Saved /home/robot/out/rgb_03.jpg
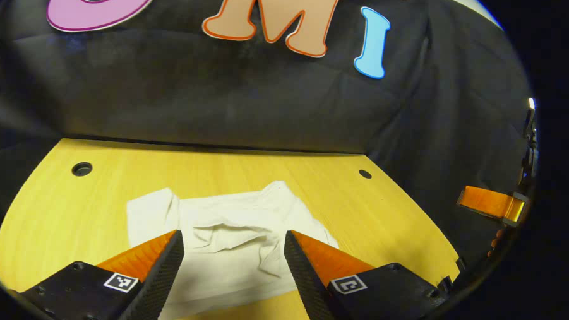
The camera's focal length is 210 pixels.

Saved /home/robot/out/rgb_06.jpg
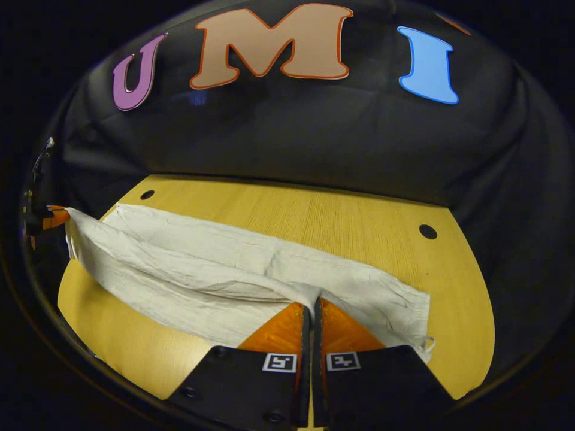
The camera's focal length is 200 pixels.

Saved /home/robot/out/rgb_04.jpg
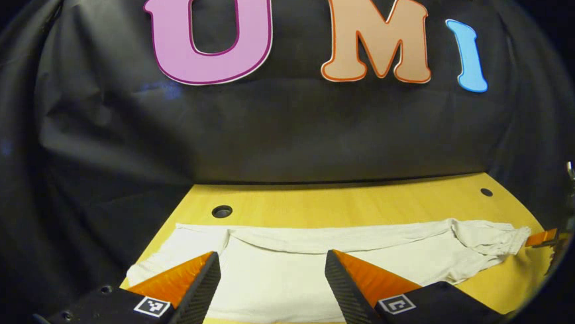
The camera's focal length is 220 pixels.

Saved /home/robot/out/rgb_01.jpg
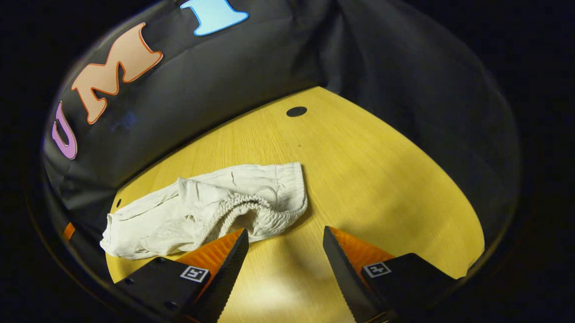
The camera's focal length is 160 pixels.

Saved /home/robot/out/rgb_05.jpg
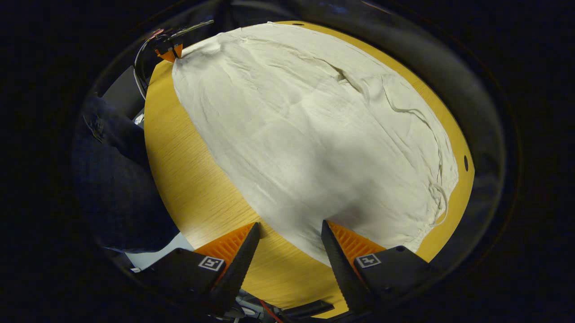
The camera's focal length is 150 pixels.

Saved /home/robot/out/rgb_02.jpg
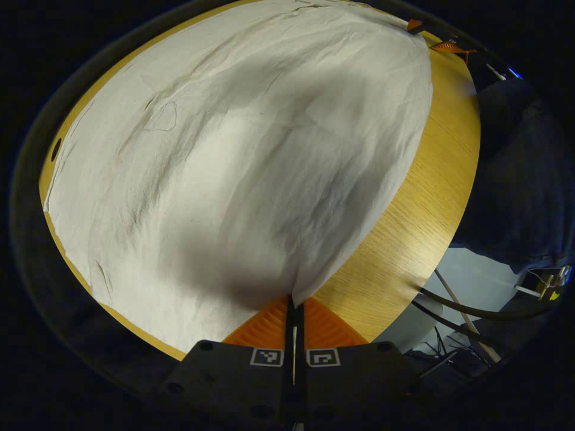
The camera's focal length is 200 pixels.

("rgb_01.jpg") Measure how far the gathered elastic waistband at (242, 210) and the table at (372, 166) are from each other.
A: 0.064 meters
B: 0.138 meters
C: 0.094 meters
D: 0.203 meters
D

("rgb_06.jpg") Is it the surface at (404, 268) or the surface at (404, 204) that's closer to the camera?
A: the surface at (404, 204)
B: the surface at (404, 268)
B

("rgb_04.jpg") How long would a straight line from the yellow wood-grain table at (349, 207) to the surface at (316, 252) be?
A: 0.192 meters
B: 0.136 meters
B

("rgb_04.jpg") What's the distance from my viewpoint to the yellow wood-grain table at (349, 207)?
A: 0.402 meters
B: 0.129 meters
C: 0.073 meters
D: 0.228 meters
A

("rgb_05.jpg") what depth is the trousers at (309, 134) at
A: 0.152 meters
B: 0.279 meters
A

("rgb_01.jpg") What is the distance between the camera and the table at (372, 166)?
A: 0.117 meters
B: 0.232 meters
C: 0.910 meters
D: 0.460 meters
B

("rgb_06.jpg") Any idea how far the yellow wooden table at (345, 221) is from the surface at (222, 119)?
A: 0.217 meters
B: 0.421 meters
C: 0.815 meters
B

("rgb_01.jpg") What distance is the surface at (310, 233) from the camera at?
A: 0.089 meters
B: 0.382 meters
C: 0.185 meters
C

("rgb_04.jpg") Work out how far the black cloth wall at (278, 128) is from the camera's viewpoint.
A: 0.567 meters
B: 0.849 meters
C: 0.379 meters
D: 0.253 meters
C

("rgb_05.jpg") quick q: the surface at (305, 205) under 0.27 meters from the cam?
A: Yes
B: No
A

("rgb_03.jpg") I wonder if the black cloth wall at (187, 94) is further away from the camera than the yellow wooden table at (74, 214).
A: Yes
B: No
A

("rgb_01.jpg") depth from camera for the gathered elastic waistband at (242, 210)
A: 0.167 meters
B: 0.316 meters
A

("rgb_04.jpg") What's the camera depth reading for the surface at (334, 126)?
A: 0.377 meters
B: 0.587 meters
A

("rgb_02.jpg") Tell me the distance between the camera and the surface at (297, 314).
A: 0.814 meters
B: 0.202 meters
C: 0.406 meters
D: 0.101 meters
D

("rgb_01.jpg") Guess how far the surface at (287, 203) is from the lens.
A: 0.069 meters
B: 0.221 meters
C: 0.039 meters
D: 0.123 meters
B

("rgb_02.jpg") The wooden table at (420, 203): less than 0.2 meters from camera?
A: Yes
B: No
A

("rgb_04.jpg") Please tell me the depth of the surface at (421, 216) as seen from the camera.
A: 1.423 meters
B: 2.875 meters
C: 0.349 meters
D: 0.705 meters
C

